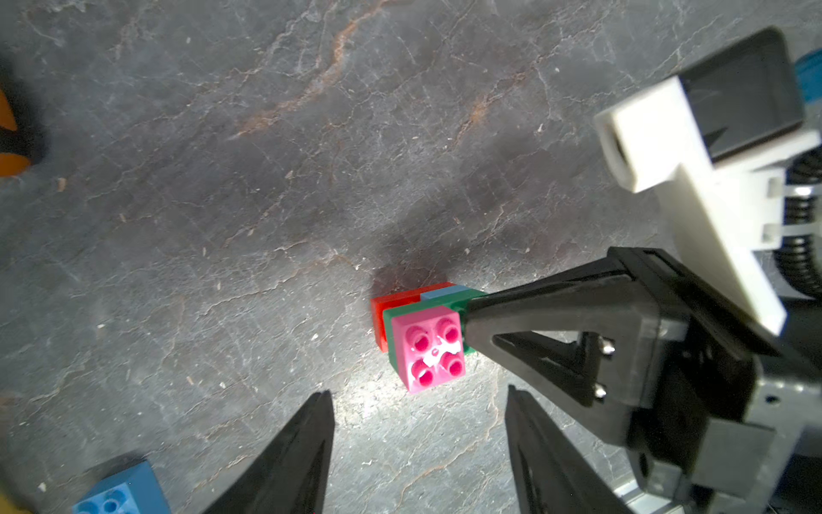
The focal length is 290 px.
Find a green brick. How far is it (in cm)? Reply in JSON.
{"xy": [455, 300], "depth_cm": 17.3}
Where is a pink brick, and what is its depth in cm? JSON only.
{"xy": [426, 330], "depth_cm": 14.9}
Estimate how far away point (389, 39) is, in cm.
21.4
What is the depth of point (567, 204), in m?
0.24
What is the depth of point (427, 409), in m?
0.23
